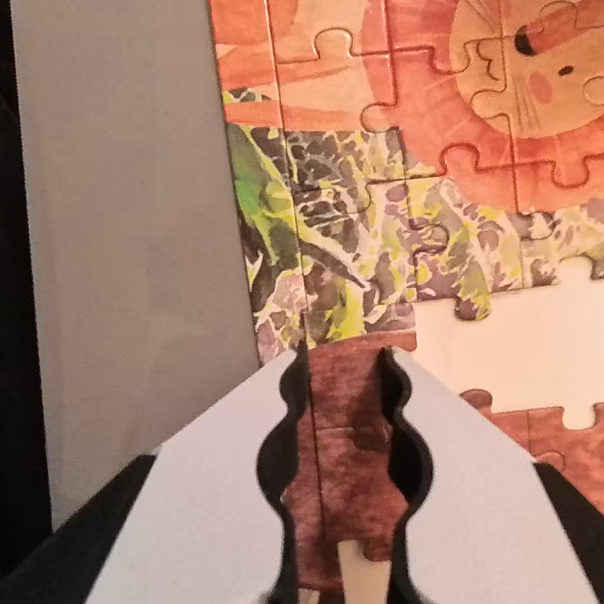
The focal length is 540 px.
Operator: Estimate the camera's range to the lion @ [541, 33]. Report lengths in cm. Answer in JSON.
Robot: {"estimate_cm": 16.2}
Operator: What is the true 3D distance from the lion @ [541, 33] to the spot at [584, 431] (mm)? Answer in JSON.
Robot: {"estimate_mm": 113}
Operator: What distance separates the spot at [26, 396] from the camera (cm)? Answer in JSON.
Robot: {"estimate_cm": 16.6}
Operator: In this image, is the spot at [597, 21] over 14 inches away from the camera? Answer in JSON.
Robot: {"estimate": false}
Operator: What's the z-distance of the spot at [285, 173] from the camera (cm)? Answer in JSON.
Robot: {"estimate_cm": 16.3}
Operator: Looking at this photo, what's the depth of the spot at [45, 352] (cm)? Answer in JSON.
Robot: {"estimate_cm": 16.3}
